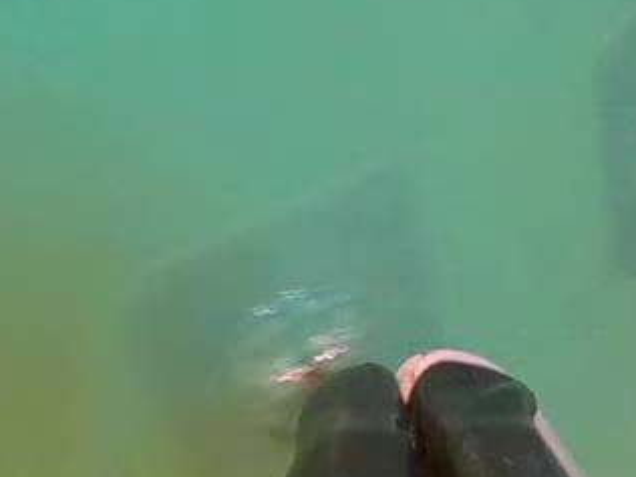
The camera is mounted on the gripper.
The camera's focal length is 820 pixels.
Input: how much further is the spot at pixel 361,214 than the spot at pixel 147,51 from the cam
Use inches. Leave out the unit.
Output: 0.9
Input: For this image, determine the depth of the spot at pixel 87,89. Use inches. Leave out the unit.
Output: 4.8
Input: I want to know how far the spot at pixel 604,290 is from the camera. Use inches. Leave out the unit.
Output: 7.2
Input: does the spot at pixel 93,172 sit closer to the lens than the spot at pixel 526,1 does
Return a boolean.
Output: True
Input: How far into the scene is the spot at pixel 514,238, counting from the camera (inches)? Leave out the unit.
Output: 6.5
